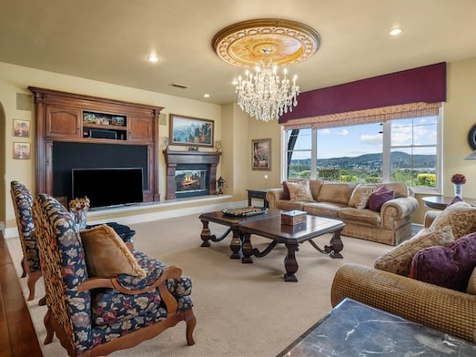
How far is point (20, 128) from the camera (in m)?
4.559
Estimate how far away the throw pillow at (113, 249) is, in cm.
150.0
